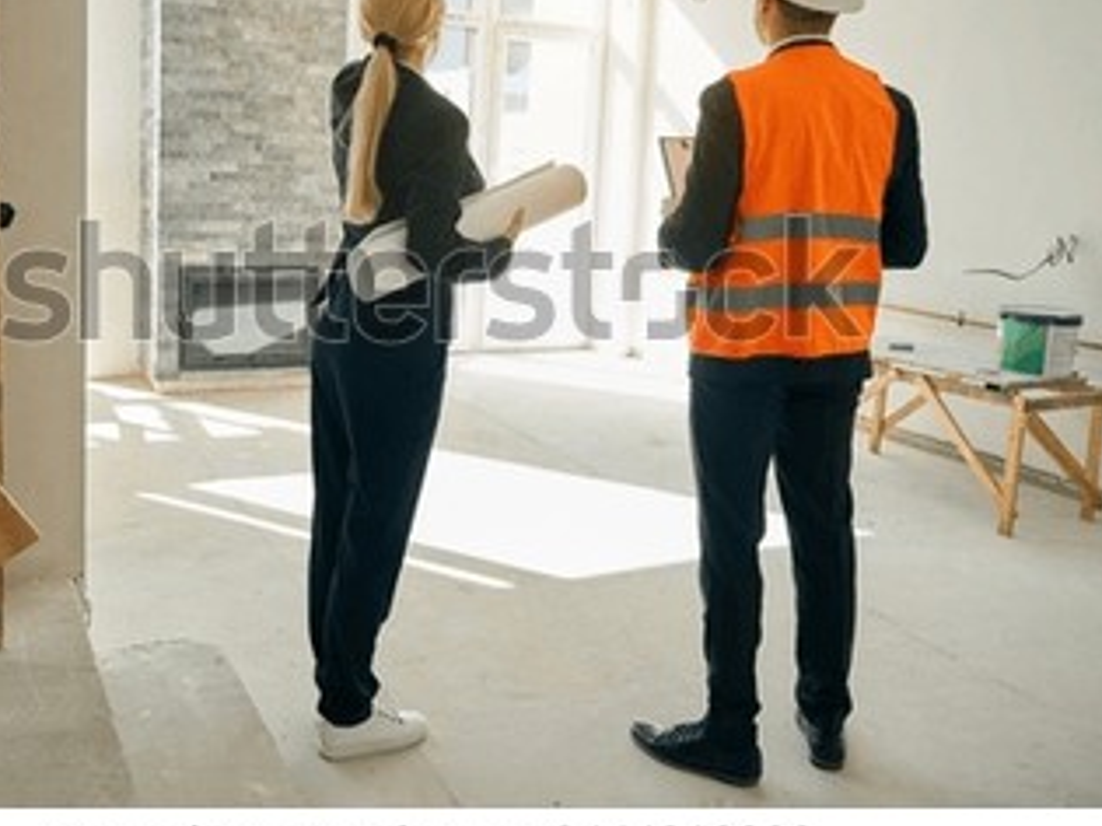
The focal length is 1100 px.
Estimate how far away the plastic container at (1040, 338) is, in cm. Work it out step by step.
Edge pixels: (997, 324), (1083, 324)
Actual span ≈ 31.8 cm
Span in the image = 1083 - 997 = 86 px
Depth = focal length * actual span / span in the image = 1100 * 31.8 / 86 = 406.7 cm
